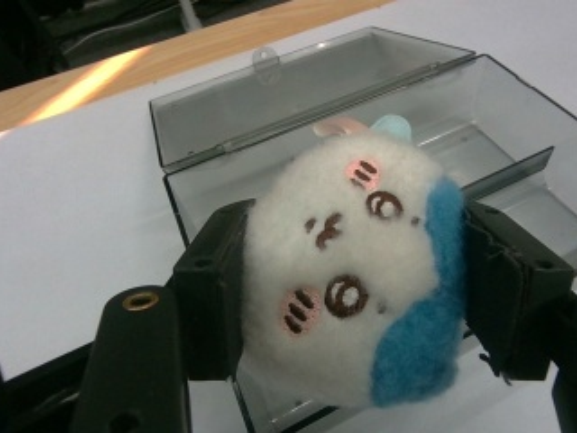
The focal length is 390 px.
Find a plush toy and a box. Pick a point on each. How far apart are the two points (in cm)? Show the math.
Plush toy: pixel (354, 271), depth ≈ 7.1 cm
Box: pixel (568, 192), depth ≈ 19.8 cm
Gap in the image plane ≈ 12.3 cm
Depth gap = 19.8 - 7.1 = 12.7 cm
Distance = √(gap in the image plane² + depth gap²) = √(12.3² + 12.7²) = 17.7 cm
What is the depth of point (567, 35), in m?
0.30
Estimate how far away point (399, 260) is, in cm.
7.2
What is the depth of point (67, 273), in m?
0.20
